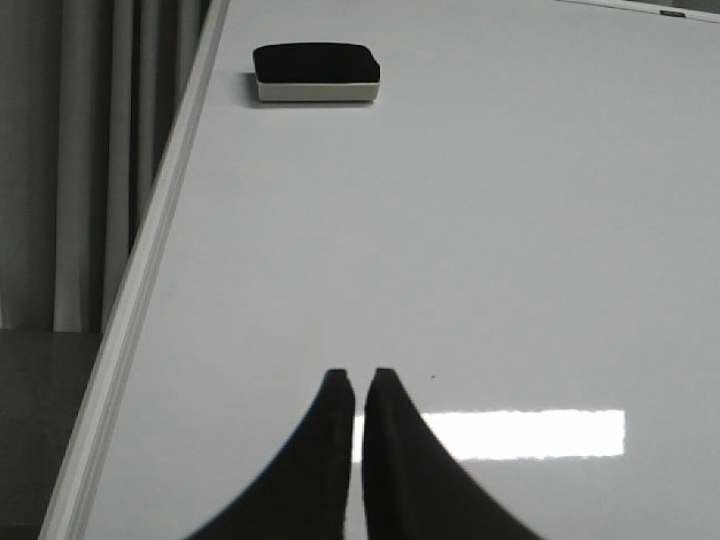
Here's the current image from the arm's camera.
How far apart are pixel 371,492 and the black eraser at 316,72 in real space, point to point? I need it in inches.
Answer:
16.9 inches.
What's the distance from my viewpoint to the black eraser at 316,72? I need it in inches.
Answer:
18.7 inches.
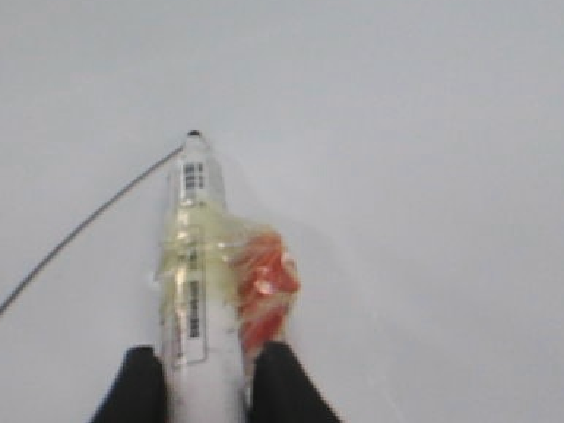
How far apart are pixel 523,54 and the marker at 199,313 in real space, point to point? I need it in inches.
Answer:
4.9 inches.
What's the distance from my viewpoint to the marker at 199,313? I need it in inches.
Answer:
4.8 inches.
